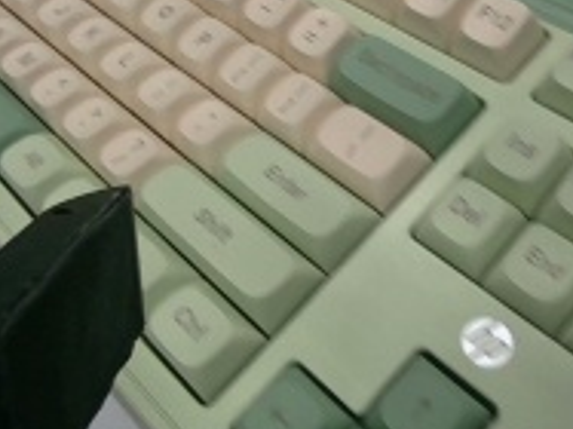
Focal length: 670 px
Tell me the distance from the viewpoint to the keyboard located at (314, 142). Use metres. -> 0.162 m.
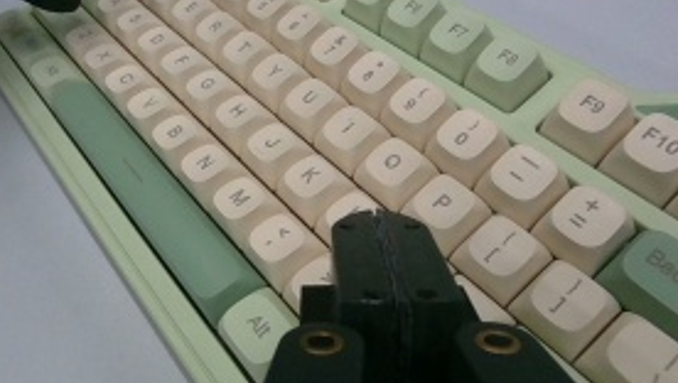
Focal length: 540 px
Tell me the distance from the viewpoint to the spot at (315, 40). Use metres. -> 0.181 m.
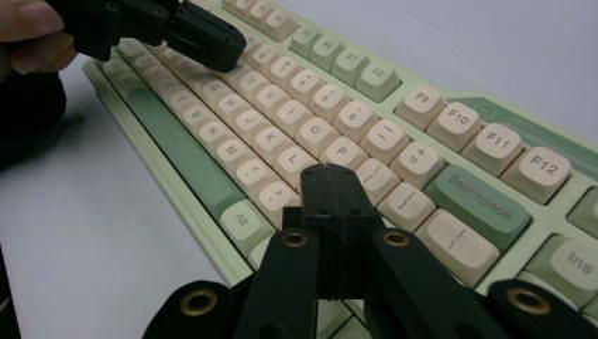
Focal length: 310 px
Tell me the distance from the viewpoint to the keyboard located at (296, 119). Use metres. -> 0.161 m.
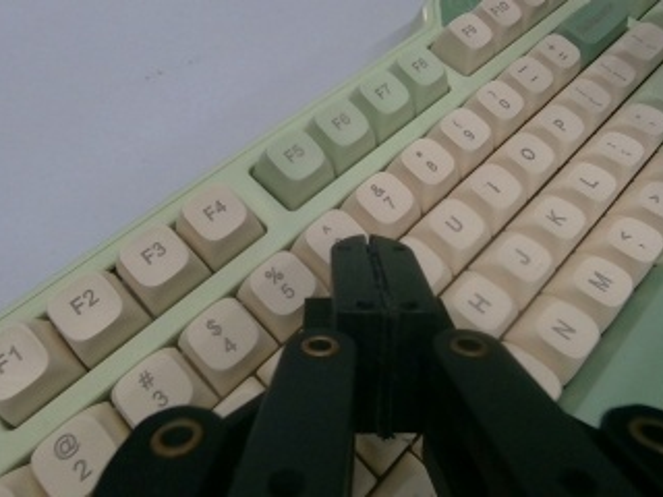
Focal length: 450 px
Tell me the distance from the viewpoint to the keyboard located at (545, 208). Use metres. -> 0.133 m.
